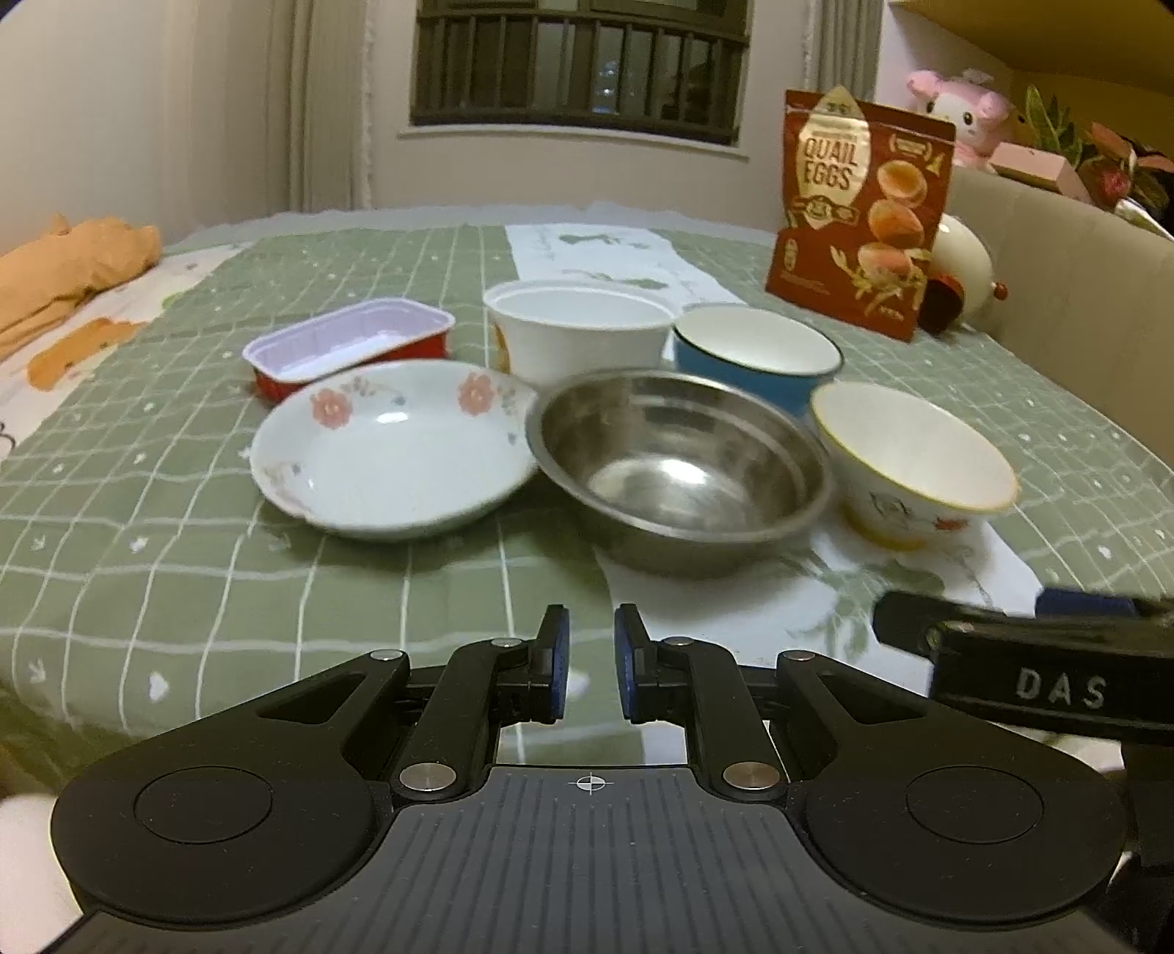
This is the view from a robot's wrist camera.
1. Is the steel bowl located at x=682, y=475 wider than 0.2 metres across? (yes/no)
No
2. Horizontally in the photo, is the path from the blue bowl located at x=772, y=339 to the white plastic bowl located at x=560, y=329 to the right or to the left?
left
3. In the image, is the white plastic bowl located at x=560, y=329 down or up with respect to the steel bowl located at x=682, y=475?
up
